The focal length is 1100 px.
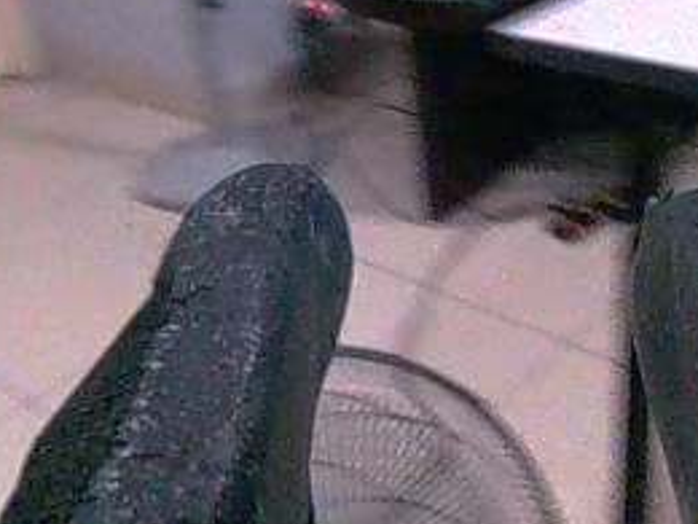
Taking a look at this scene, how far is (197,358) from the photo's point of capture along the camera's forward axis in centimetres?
6.9

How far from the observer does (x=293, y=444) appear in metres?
0.07

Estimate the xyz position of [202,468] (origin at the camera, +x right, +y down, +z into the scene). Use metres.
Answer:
(-0.008, 0.011, 0.062)

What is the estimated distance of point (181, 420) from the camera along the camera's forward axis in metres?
0.07

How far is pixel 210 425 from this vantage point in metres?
0.06

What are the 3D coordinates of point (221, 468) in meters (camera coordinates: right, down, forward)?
(-0.007, 0.011, 0.062)

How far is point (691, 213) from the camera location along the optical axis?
10.4 centimetres

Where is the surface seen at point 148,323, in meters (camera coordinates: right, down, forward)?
(-0.013, 0.004, 0.075)

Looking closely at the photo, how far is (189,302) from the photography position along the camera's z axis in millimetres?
75

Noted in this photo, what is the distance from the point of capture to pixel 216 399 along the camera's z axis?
2.60 inches

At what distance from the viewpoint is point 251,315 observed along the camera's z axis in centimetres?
7.2

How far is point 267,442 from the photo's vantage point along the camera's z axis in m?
0.07
